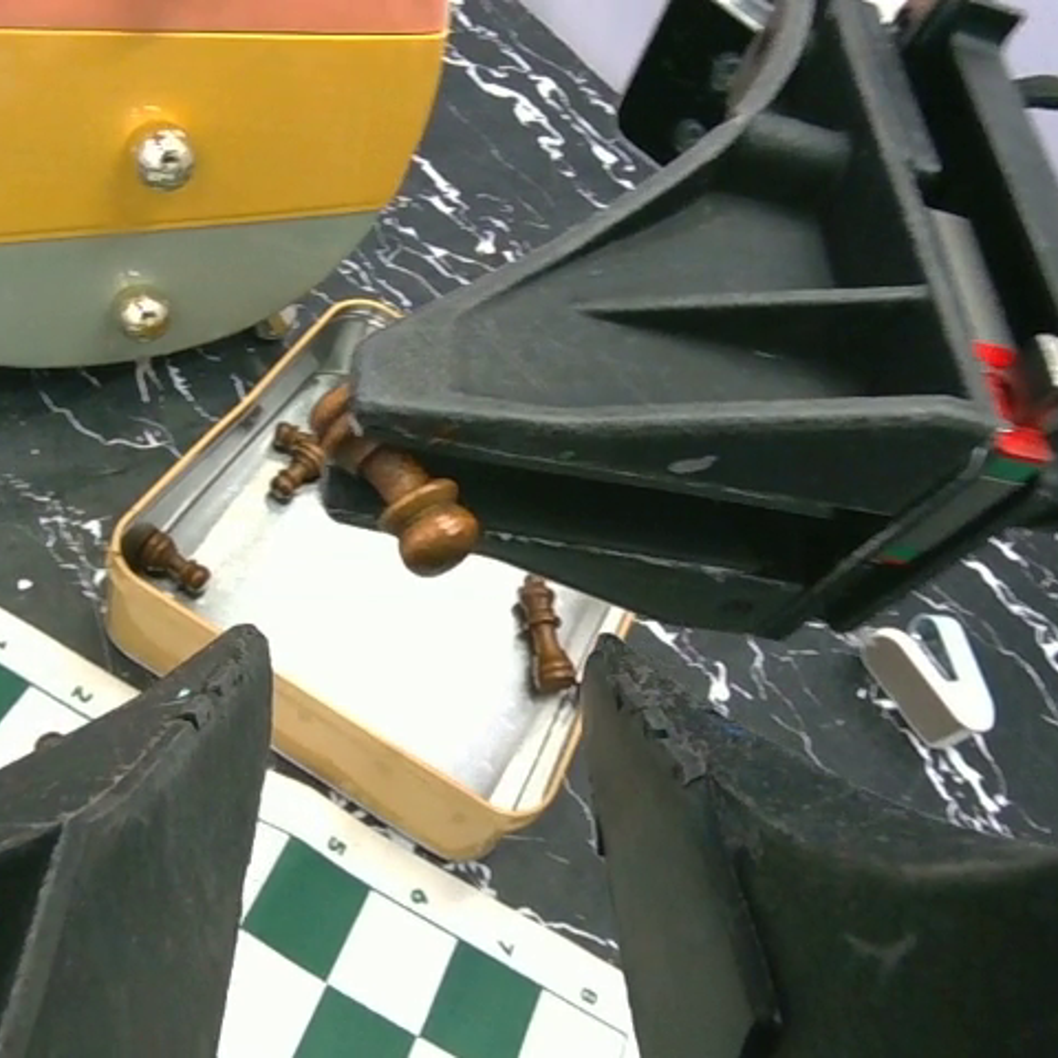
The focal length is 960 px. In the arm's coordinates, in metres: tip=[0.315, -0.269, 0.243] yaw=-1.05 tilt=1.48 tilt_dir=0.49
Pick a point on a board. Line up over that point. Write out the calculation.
Board: pixel (395, 968)
Where the gripper would land: (423, 651)
Gap right in the picture ≈ 0.065 m, after correcting for the viewing angle (in raw pixels, the point is left of the landing spot)
Gap up in the picture ≈ -0.004 m
Picture right, in the arm's axes = (cos(yaw), sin(yaw)) = (cos(-1.05), sin(-1.05)) = (0.498, -0.867)
Picture up, in the arm's axes = (-sin(yaw), cos(yaw)) = (0.867, 0.498)
Move = gap right × picture right + gap up × picture up = 0.065 × (0.498, -0.867) + (-0.004) × (0.867, 0.498) = (0.029, -0.058) m
Target = tip + move = (0.315, -0.269) + (0.029, -0.058) = (0.344, -0.327) m
Distance to move = √(0.029² + (-0.058)²) = 0.065 m
Already lined up (within 0.02 m)? 0.065 ≥ 0.02, so no
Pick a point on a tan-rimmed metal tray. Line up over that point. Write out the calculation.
Tan-rimmed metal tray: pixel (413, 717)
Where the gripper would land: (423, 651)
Gap right in the picture ≈ 0.069 m
Gap up in the picture ≈ 0.092 m, after correcting for the viewing angle (in raw pixels, the point is below the landing spot)
Picture right, in the arm's axes = (cos(yaw), sin(yaw)) = (cos(-1.05), sin(-1.05)) = (0.498, -0.867)
Picture up, in the arm's axes = (-sin(yaw), cos(yaw)) = (0.867, 0.498)
Move = gap right × picture right + gap up × picture up = 0.069 × (0.498, -0.867) + 0.092 × (0.867, 0.498) = (0.114, -0.014) m
Target = tip + move = (0.315, -0.269) + (0.114, -0.014) = (0.429, -0.283) m
Distance to move = √(0.114² + (-0.014)²) = 0.115 m
Already lined up (within 0.02 m)? 0.115 ≥ 0.02, so no
